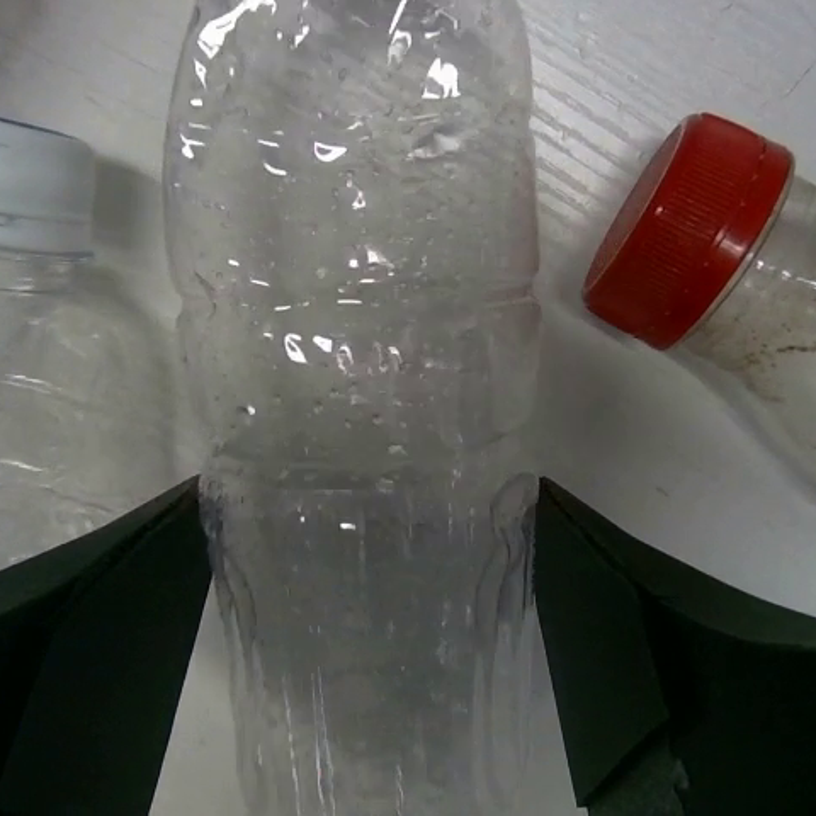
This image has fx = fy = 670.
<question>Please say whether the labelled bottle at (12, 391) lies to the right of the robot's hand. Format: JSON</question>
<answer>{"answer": false}</answer>
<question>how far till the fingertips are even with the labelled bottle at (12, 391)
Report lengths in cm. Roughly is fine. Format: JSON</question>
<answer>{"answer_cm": 3}</answer>
